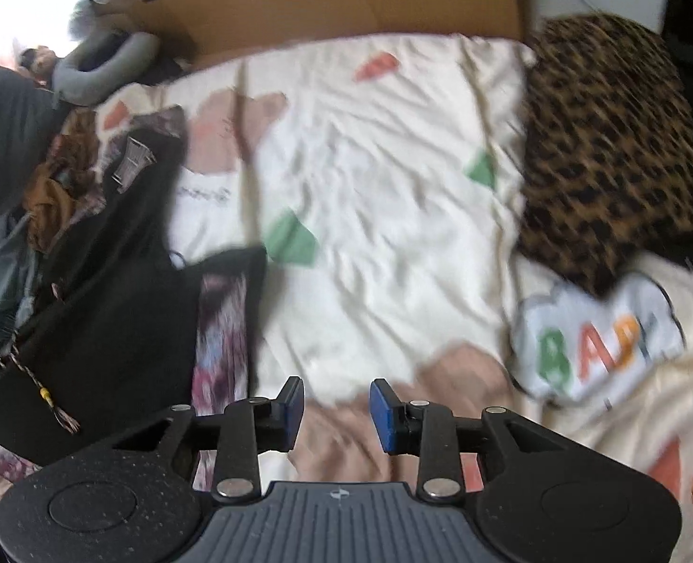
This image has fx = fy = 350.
What's the z-distance of the leopard-print cushion at (615,148) from the camera in cm? Return JSON. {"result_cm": 21.7}
I want to know how far the leopard-print cushion at (615,148) is from point (515,293). I need it in cm. Return JSON. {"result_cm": 16.2}
Which of point (563,375) or point (250,73) is the shorter distance from the camera? Return JSON. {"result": "point (563,375)"}
How far does the camera sit from point (173,133) in cm? Return JSON. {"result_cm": 48.0}
